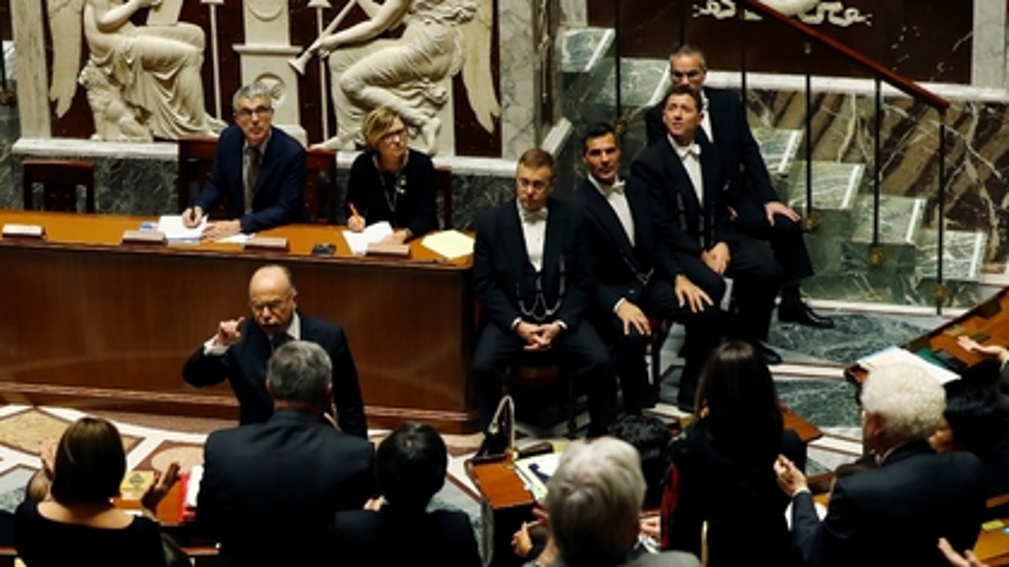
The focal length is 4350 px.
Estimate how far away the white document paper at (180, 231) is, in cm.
1737.5
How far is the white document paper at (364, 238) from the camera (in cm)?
1696.9
